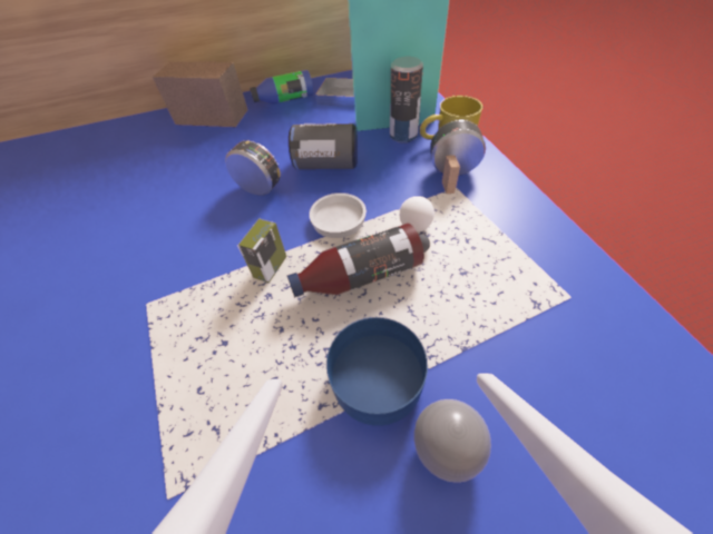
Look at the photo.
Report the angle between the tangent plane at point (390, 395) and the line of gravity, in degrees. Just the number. 90
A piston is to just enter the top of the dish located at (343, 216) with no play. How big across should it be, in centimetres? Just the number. 7.8
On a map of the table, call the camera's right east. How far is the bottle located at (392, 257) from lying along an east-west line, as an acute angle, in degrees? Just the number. 22
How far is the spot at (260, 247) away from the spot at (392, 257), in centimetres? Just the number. 16.3
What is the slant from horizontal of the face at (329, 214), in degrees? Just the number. 0
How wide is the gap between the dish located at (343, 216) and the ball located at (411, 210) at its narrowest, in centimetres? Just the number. 5.1
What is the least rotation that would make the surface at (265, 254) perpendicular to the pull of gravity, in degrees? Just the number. 90
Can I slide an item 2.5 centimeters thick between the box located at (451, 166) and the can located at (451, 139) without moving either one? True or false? False
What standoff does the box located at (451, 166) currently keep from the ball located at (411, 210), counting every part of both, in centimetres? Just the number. 6.5
